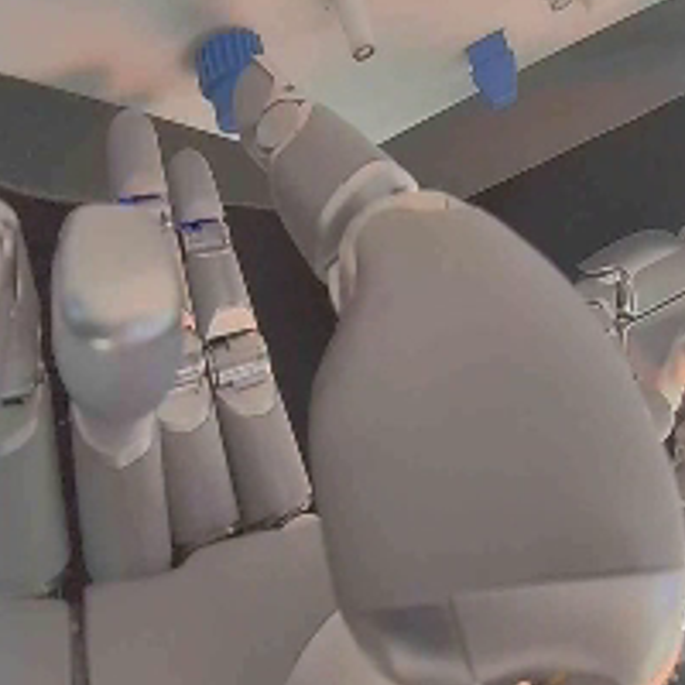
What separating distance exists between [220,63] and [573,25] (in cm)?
18.6

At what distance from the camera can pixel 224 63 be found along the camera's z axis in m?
0.11

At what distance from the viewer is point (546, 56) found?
0.23 metres

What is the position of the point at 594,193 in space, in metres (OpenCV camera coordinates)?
(0.378, -0.167, 0.614)

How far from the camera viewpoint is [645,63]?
296 millimetres

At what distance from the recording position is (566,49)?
224mm

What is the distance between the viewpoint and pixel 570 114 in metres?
0.38

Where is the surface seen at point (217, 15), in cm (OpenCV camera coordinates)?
(-3.5, -7.2, 11.1)

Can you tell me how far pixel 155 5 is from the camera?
0.10 meters

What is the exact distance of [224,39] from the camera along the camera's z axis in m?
0.11

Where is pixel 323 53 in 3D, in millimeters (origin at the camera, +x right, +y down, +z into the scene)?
(-6, -83, 152)

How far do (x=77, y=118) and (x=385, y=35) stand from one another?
0.11 m

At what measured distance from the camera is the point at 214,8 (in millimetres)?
108

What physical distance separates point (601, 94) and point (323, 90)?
1.002 ft

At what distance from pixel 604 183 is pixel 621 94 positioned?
26.4cm

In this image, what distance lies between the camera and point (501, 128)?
344 mm
